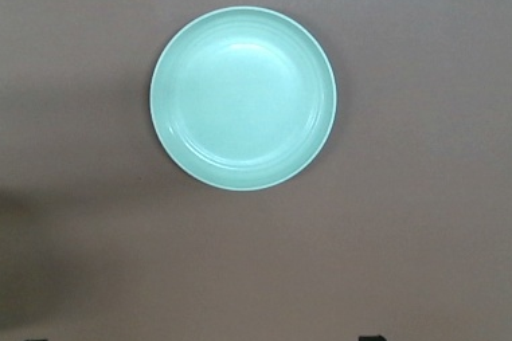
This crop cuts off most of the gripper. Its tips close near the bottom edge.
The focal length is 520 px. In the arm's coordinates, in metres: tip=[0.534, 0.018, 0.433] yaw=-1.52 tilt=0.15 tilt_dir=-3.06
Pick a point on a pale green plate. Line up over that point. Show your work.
Pale green plate: pixel (243, 79)
Spot straight below the gripper: (232, 96)
Offset right in the image ≈ 0.012 m
Offset up in the image ≈ 0.017 m
Image right, in the arm's axes = (cos(yaw), sin(yaw)) = (cos(-1.52), sin(-1.52)) = (0.051, -0.999)
Image up, in the arm's axes = (-sin(yaw), cos(yaw)) = (0.999, 0.051)
Move = offset right × image right + offset up × image up = 0.012 × (0.051, -0.999) + 0.017 × (0.999, 0.051) = (0.018, -0.011) m
New position = tip + move = (0.534, 0.018) + (0.018, -0.011) = (0.552, 0.007) m
Distance to move = √(0.018² + (-0.011)²) = 0.021 m
Already lined up (within 0.02 m)? 0.021 ≥ 0.02, so no
